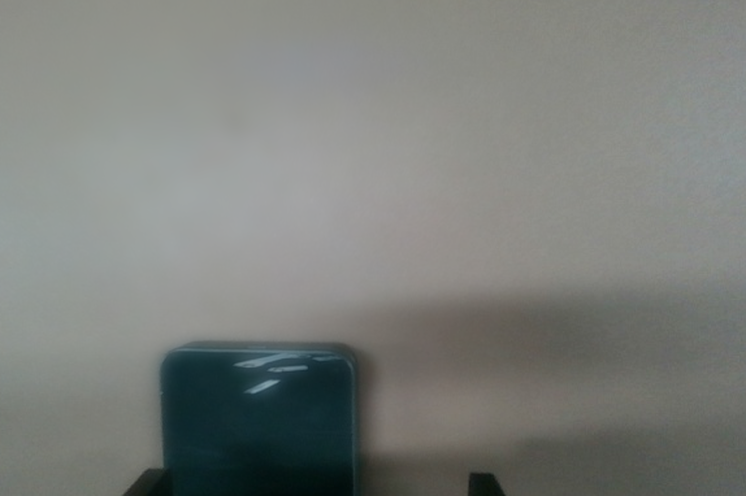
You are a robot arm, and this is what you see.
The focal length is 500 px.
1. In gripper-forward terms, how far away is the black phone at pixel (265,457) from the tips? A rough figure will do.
Approximately 0.02 m
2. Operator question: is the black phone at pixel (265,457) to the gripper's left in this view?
Yes
